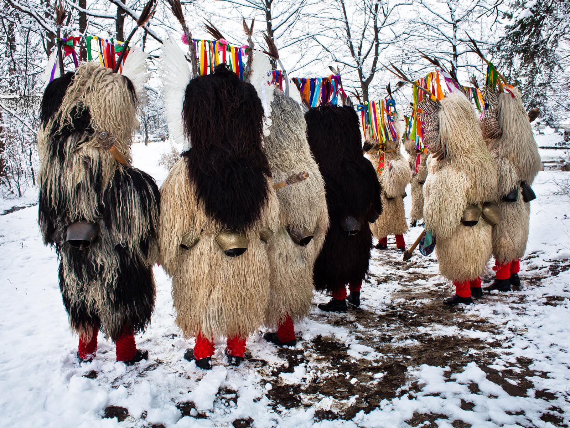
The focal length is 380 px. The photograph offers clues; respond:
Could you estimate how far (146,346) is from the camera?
2933 mm

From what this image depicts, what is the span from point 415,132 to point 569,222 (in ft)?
9.55

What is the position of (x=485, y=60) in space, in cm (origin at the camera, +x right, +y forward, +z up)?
(196, 370, 150)

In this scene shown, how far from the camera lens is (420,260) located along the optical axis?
18.0 feet

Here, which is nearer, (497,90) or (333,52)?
(497,90)

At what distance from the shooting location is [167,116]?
2518 millimetres

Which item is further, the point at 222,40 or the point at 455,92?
the point at 455,92

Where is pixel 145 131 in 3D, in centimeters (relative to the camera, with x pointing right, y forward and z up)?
(-1099, 3013, 649)

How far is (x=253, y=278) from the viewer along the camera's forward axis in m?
2.49

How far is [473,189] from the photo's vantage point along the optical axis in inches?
137

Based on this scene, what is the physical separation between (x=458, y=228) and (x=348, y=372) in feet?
5.91

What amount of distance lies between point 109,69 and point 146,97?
14.2 inches

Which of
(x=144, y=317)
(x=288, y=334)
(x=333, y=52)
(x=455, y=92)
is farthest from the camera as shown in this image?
(x=333, y=52)

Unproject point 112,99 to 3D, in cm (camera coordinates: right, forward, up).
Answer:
(-106, 235, 70)

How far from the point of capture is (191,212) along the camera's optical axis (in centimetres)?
242

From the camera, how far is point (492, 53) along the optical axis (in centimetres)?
749

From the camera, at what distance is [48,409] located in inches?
81.0

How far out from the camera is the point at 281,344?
303 centimetres

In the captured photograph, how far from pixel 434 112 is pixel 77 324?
346 cm

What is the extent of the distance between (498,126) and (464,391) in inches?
111

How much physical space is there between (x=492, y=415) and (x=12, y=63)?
8.95 metres

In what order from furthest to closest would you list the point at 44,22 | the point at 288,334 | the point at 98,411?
the point at 44,22 > the point at 288,334 > the point at 98,411
